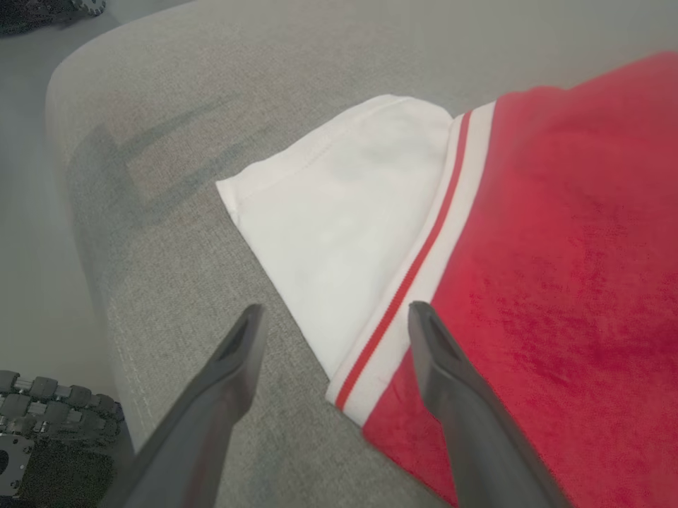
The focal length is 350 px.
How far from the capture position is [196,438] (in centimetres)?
6.2

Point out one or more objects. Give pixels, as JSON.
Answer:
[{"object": "red-and-white striped band", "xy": [438, 232]}]

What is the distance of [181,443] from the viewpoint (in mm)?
60

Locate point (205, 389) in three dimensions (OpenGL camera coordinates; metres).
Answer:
(-0.029, -0.029, -0.072)

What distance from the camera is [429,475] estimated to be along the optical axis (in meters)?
0.109

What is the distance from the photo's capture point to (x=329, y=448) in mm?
120

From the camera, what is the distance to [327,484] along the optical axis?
0.372ft

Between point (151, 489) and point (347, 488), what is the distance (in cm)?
8.1

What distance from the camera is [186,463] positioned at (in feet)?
0.186

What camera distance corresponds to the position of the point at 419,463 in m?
0.111

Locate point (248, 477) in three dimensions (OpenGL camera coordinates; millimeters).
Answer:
(-33, -81, -119)

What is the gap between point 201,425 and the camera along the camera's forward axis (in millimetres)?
64
